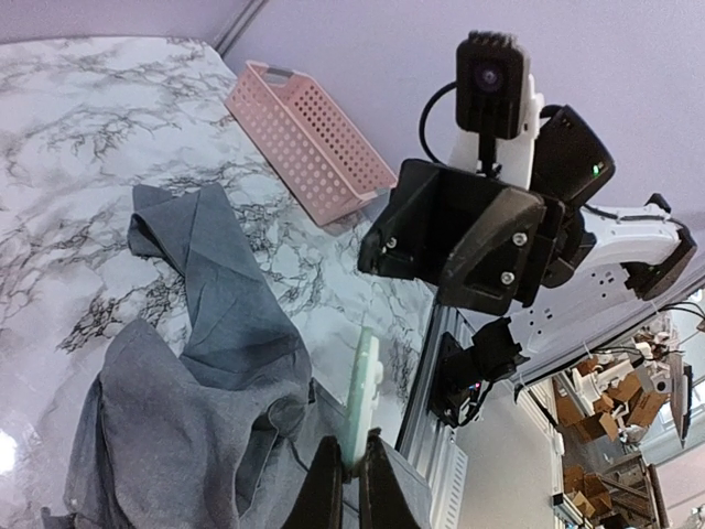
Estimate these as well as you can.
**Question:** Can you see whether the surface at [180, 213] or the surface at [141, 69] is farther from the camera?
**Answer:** The surface at [141, 69].

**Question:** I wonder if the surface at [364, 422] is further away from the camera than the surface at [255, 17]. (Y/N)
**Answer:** N.

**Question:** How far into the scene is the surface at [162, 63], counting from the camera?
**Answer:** 49.8 centimeters.

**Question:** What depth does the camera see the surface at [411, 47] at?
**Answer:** 60.8 centimeters.

